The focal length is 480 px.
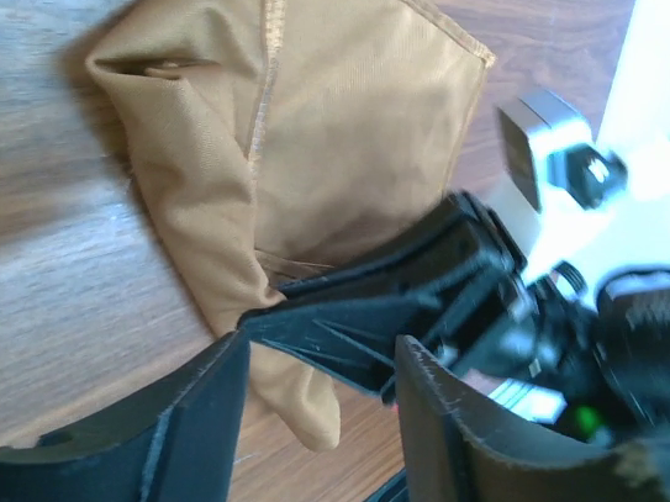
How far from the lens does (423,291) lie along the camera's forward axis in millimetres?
209

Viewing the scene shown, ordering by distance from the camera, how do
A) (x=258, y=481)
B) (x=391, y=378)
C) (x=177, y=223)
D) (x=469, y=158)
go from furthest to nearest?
(x=469, y=158), (x=258, y=481), (x=391, y=378), (x=177, y=223)

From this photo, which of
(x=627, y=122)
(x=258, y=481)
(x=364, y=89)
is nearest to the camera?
(x=364, y=89)

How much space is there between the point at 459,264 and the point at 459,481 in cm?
14.4

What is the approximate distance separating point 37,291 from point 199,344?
0.266 feet

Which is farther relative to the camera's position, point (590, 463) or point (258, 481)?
point (258, 481)

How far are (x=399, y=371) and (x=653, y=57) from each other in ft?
1.906

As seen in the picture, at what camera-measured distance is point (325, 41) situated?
0.233m

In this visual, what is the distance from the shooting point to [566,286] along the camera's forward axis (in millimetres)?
248

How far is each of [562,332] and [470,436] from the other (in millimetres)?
193

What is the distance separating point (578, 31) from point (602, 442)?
348 mm

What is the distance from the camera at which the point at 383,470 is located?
442mm

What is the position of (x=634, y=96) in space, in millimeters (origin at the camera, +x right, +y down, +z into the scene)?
(349, -179, 550)

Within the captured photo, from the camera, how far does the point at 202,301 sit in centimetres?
22.8

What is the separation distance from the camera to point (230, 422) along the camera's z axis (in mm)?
120

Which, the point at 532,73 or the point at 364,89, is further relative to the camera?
the point at 532,73

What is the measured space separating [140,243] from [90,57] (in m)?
0.073

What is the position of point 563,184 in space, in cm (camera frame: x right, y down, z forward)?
(9.2, -2.7, 19.1)

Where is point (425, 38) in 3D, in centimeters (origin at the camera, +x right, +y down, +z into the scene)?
(5.3, -12.4, 28.2)

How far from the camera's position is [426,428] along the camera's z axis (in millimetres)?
90

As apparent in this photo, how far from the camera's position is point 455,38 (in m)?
0.302

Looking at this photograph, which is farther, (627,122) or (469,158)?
(627,122)

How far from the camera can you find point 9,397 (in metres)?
0.185
